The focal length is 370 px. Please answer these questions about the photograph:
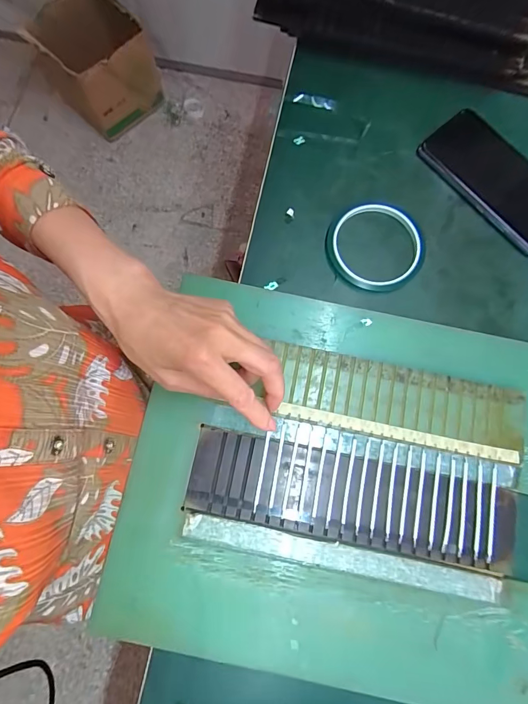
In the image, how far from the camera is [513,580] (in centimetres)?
29.9

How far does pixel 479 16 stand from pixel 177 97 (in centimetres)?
112.4

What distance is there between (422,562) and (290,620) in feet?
0.373

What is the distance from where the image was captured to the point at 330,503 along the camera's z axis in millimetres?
307

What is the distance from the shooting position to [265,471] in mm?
313

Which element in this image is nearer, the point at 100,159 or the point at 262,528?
the point at 262,528

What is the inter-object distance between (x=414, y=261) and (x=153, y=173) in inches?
42.48

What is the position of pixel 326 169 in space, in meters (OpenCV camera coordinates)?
(0.061, -0.180, 0.369)

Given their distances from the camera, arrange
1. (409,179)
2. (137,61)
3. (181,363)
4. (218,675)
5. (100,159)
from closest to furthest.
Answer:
(181,363), (218,675), (409,179), (137,61), (100,159)

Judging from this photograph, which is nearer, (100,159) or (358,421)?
(358,421)

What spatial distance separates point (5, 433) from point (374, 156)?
389 millimetres

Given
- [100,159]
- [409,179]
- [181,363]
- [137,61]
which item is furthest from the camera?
[100,159]

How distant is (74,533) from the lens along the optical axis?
315 mm

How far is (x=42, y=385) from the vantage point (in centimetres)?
23.9

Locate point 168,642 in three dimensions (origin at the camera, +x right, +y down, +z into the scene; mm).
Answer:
(-72, 221, 285)

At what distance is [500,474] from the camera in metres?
0.312

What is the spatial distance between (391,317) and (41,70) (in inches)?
58.19

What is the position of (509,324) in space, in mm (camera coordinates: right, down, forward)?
(224, -25, 341)

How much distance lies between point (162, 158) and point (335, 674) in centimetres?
132.8

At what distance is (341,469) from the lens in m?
0.314

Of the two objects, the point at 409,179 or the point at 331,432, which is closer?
the point at 331,432

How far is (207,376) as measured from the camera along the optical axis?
25.3 centimetres

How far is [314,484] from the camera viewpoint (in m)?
0.311
